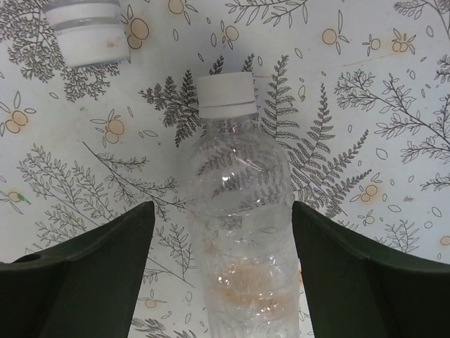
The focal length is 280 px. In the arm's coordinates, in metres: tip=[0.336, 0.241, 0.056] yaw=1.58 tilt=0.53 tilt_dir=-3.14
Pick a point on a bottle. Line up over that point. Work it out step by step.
Bottle: at (240, 201)
Going straight down, the gripper lands at: (223, 184)
Error right in the image ≈ 0.011 m
Error up in the image ≈ -0.011 m
Image right, in the arm's axes = (cos(yaw), sin(yaw)) = (cos(1.58), sin(1.58)) = (-0.009, 1.000)
Image up, in the arm's axes = (-sin(yaw), cos(yaw)) = (-1.000, -0.009)
Move = error right × image right + error up × image up = 0.011 × (-0.009, 1.000) + (-0.011) × (-1.000, -0.009) = (0.011, 0.011) m
New position = tip + move = (0.336, 0.241) + (0.011, 0.011) = (0.347, 0.252) m
Length of the move = √(0.011² + 0.011²) = 0.016 m
Already lined up (within 0.02 m)? 0.016 < 0.02, so yes
